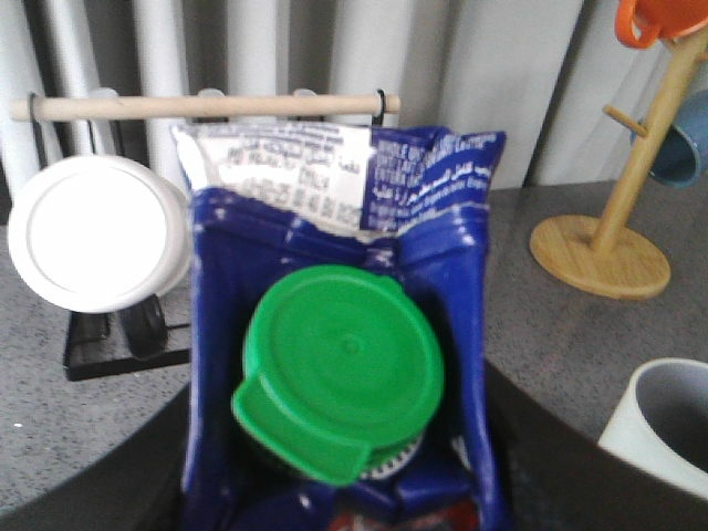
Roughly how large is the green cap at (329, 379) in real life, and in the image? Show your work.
Real size: about 3.3 cm
Opposite edges: (275, 454), (399, 286)
Apparent size = sqrt((399 - 275)^2 + (454 - 286)^2) = 209 px
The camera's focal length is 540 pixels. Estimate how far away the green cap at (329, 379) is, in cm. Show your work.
Distance from the camera = focal length * real size / apparent size = 540 * 3.3 / 209 = 8.5 cm
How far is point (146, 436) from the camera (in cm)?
7.9
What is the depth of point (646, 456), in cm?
26.3
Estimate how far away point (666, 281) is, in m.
0.510
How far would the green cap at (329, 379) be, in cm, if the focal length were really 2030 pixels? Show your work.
Distance from the camera = focal length * real size / apparent size = 2030 * 3.3 / 209 = 32.1 cm
